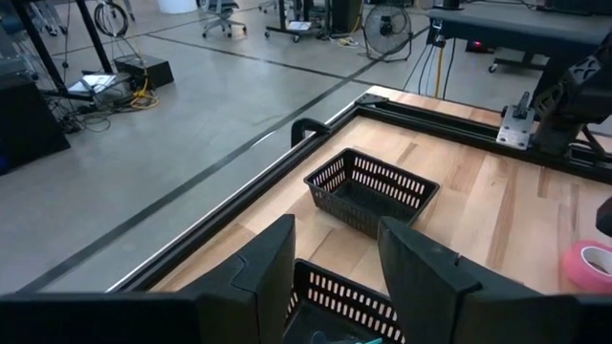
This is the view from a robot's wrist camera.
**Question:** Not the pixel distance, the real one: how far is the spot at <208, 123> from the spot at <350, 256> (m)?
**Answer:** 2.38 m

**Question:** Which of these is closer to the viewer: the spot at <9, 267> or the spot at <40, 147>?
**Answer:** the spot at <9, 267>

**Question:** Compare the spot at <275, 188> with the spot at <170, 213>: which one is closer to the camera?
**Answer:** the spot at <275, 188>

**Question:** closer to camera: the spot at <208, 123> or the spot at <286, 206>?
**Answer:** the spot at <286, 206>

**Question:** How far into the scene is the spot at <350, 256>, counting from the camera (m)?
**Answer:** 0.39 m

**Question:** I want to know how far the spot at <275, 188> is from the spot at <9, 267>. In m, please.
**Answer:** 1.68 m

